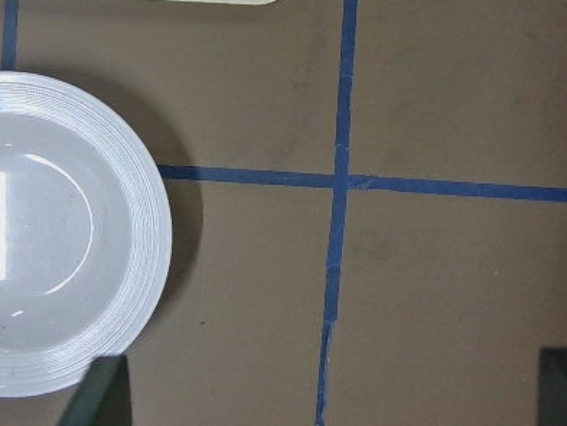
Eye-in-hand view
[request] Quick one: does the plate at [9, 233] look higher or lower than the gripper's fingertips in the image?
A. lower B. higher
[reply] B. higher
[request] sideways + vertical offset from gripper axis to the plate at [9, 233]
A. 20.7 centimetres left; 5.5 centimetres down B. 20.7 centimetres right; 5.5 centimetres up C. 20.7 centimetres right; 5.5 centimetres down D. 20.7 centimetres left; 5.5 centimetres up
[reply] A. 20.7 centimetres left; 5.5 centimetres down
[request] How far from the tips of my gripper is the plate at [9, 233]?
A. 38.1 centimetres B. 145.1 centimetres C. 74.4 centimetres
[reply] A. 38.1 centimetres
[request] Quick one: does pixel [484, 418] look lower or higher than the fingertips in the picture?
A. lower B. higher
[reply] A. lower
